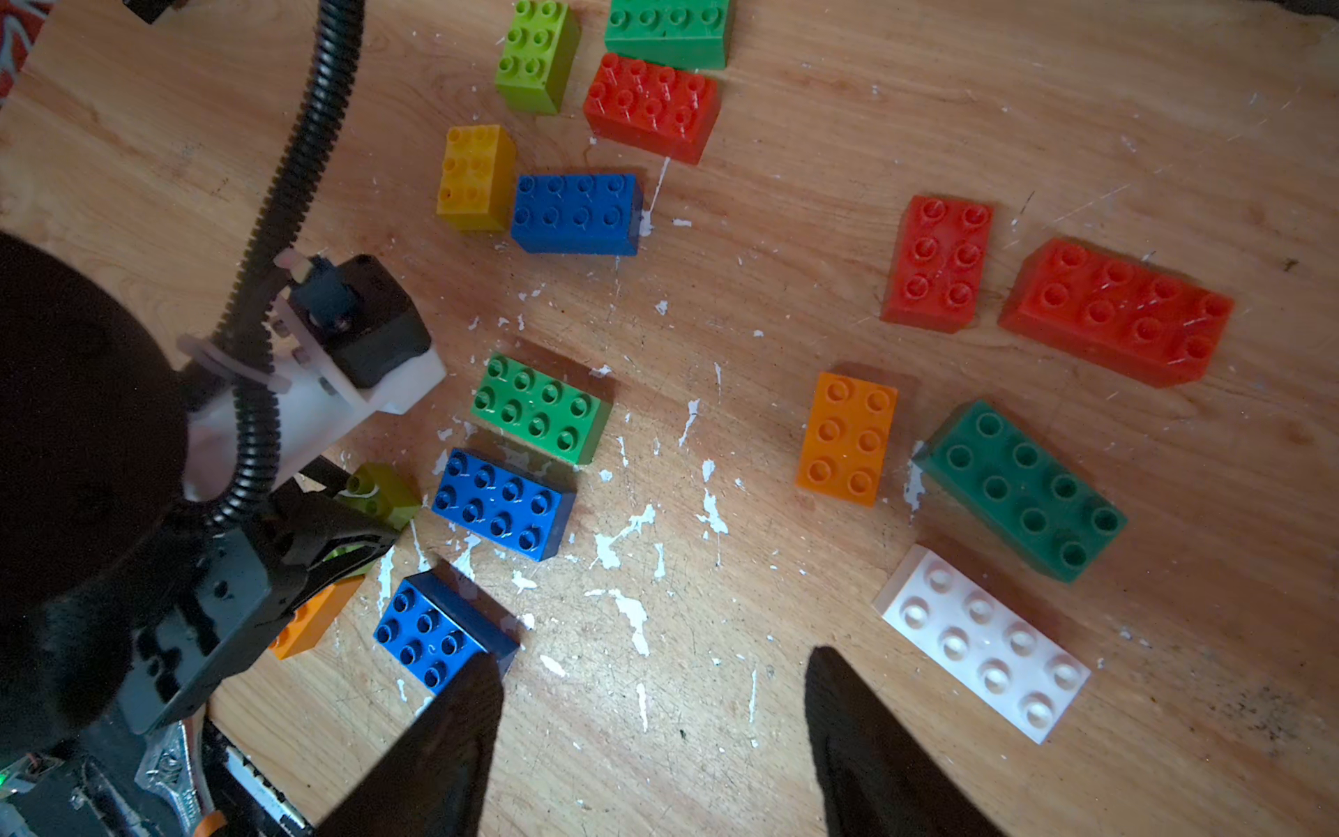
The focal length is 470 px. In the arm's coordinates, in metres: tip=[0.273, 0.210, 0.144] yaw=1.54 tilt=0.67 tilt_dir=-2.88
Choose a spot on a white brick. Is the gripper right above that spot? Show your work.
White brick: pixel (981, 643)
Spot straight below the gripper: (722, 575)
Offset right in the picture ≈ 0.100 m
Offset up in the picture ≈ -0.017 m
Picture right, in the arm's axes = (cos(yaw), sin(yaw)) = (cos(1.54), sin(1.54)) = (0.031, 1.000)
Picture up, in the arm's axes = (-sin(yaw), cos(yaw)) = (-1.000, 0.031)
Move = offset right × picture right + offset up × picture up = 0.100 × (0.031, 1.000) + (-0.017) × (-1.000, 0.031) = (0.020, 0.099) m
New position = tip + move = (0.273, 0.210) + (0.020, 0.099) = (0.293, 0.309) m
Length of the move = √(0.020² + 0.099²) = 0.101 m
Lined up (within 0.02 m)? 0.101 ≥ 0.02, so no
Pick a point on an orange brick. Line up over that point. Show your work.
Orange brick: pixel (849, 437)
Spot straight below the gripper: (722, 575)
Offset right in the picture ≈ 0.056 m
Offset up in the picture ≈ 0.057 m
Picture right, in the arm's axes = (cos(yaw), sin(yaw)) = (cos(1.54), sin(1.54)) = (0.031, 1.000)
Picture up, in the arm's axes = (-sin(yaw), cos(yaw)) = (-1.000, 0.031)
Move = offset right × picture right + offset up × picture up = 0.056 × (0.031, 1.000) + 0.057 × (-1.000, 0.031) = (-0.055, 0.058) m
New position = tip + move = (0.273, 0.210) + (-0.055, 0.058) = (0.218, 0.268) m
Length of the move = √((-0.055)² + 0.058²) = 0.080 m
Lined up before the move (within 0.02 m)? 0.080 ≥ 0.02, so no
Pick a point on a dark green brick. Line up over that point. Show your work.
Dark green brick: pixel (1023, 489)
Spot straight below the gripper: (722, 575)
Offset right in the picture ≈ 0.118 m
Offset up in the picture ≈ 0.037 m
Picture right, in the arm's axes = (cos(yaw), sin(yaw)) = (cos(1.54), sin(1.54)) = (0.031, 1.000)
Picture up, in the arm's axes = (-sin(yaw), cos(yaw)) = (-1.000, 0.031)
Move = offset right × picture right + offset up × picture up = 0.118 × (0.031, 1.000) + 0.037 × (-1.000, 0.031) = (-0.033, 0.119) m
New position = tip + move = (0.273, 0.210) + (-0.033, 0.119) = (0.240, 0.329) m
Length of the move = √((-0.033)² + 0.119²) = 0.123 m
Lined up before the move (within 0.02 m)? 0.123 ≥ 0.02, so no
